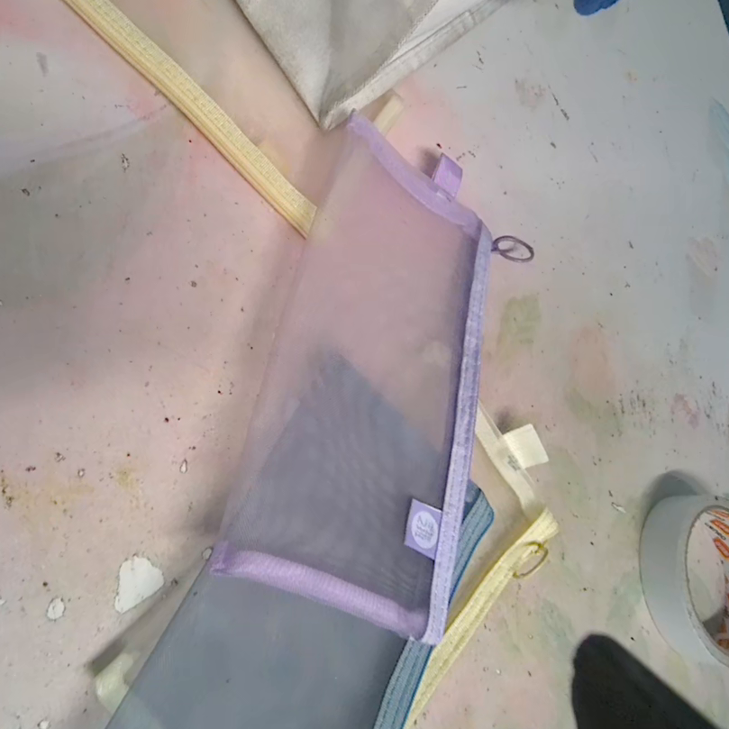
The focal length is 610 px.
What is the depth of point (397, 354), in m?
0.33
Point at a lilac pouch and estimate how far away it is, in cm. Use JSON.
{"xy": [362, 420], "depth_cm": 31.0}
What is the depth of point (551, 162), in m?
0.43
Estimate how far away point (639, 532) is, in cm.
38.2
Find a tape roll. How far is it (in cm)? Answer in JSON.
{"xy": [723, 634], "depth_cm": 38.6}
